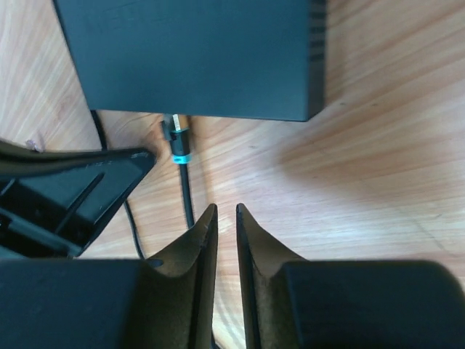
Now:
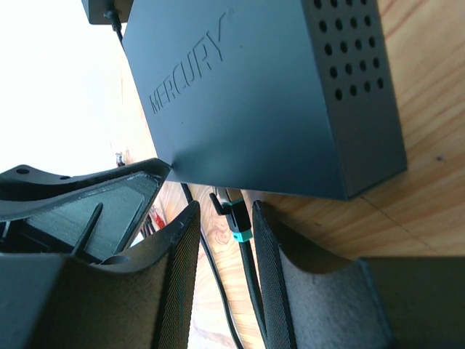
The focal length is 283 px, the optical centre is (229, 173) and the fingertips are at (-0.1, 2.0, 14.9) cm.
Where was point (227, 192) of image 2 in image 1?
[177, 120]
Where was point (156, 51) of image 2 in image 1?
out of view
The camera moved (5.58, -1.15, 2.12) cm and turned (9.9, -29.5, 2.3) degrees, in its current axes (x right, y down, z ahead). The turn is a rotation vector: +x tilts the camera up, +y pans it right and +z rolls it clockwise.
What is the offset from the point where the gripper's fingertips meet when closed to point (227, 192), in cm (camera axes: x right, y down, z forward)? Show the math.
Same point in image 1: (177, 120)
Lens distortion: small
With the camera's turn undone = (177, 120) rotated by (-9.9, 29.5, -2.3) degrees = (326, 169)
Disparity in x = 326 − 227 = 99 px
Pixels from centre = 326 − 229 = 97 px
Depth = (focal length × move right − pixels from centre × move ahead) ÷ disparity = (283 × 5.58 − 97 × 2.12) ÷ 99 = (1579.14 − 205.64) ÷ 99 = 1373.5 ÷ 99 = 13.9 cm
Right of the camera = (x − centre x) × depth ÷ focal length = (227 − 229) × 13.9 ÷ 283 = -0.1 cm
Down from the camera = (y − centre y) × depth ÷ focal length = (192 − 173) × 13.9 ÷ 283 = 0.9 cm
From the fingertips = (right, down, depth) − fingertips = (-0.1, 0.9, 13.9) − (-0.1, 2.0, 14.9) = (0.0, -1.1, -1.0) cm
Would the fingertips close on that exact spot? maybe
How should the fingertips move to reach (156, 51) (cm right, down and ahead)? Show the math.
Same point in image 1: out of view, so can't triangulate
Depth ≈ 13.8 cm
Right of the camera = (x − centre x) × depth ÷ focal length = (156 − 229) × 13.8 ÷ 283 = -3.6 cm
Down from the camera = (y − centre y) × depth ÷ focal length = (51 − 173) × 13.8 ÷ 283 = -5.9 cm
From the fingertips = (right, down, depth) − fingertips = (-3.6, -5.9, 13.8) − (-0.1, 2.0, 14.9) = (-3.5, -7.9, -1.1) cm
Would the fingertips close on that exact spot? no
